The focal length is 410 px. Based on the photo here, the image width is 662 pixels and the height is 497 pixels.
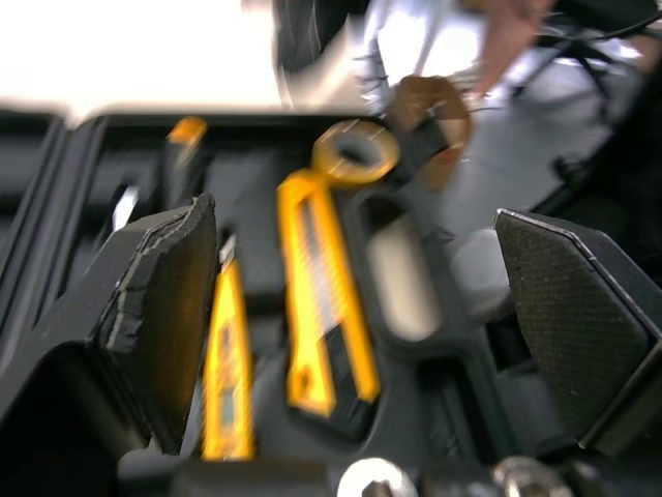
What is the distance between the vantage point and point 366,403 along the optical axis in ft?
0.577

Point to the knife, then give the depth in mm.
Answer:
(322,300), 204 mm

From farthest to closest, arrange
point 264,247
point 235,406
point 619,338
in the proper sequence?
1. point 264,247
2. point 235,406
3. point 619,338

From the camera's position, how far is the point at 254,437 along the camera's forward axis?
161 millimetres

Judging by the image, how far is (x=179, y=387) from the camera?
6.9cm

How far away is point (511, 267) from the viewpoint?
0.094 m

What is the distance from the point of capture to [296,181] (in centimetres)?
24.4

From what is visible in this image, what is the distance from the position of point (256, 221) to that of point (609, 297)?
191 millimetres

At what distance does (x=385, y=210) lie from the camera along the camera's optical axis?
0.245 metres

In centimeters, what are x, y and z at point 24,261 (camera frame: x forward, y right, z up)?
(19.7, -15.1, -0.7)

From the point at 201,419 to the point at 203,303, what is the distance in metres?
0.098

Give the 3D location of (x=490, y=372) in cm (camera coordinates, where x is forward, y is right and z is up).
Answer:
(18.0, 7.1, -5.6)

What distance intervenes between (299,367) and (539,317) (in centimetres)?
12.2

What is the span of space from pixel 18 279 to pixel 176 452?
176mm

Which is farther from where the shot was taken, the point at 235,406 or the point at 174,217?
the point at 235,406

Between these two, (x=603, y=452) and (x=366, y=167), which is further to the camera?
(x=366, y=167)

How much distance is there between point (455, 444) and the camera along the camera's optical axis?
0.167m

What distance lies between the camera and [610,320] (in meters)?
0.062
